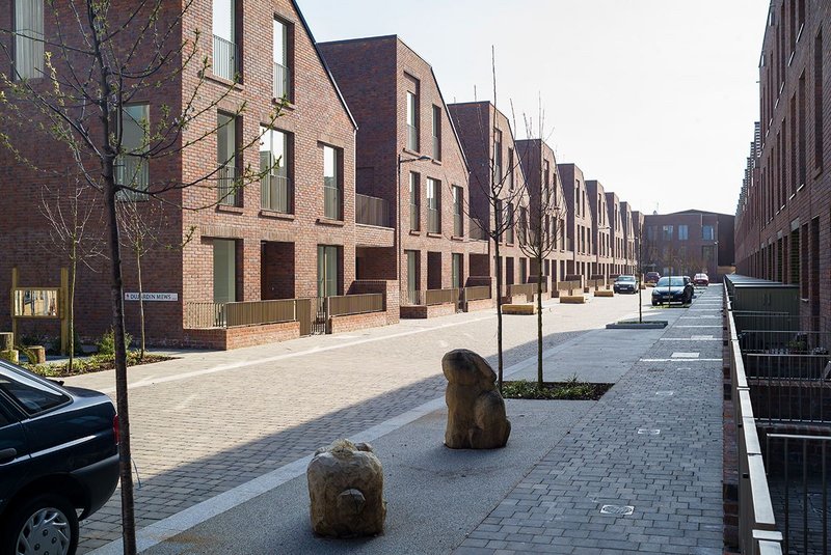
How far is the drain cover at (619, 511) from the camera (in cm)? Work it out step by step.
Endpoints: (599, 509), (633, 511)
True size: about 25.0 cm
Size in pixels = sqrt((633 - 599)^2 + (511 - 509)^2) = 34 px
Focal length: about 790 px
Distance = focal length * true size / size in pixels = 790 * 25.0 / 34 = 580.9 cm
